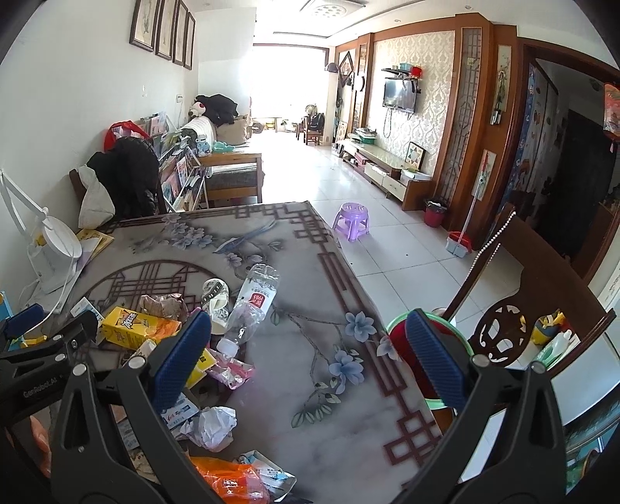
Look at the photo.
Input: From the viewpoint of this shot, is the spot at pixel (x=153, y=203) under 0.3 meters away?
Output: no
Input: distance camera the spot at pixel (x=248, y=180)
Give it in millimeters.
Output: 2058 millimeters
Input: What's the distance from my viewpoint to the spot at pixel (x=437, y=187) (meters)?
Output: 2.294 meters
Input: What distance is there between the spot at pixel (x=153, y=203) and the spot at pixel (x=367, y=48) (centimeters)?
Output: 398.5 centimeters
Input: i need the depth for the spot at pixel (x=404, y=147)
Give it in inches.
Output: 110.4 inches
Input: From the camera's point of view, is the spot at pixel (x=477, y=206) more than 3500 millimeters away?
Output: no
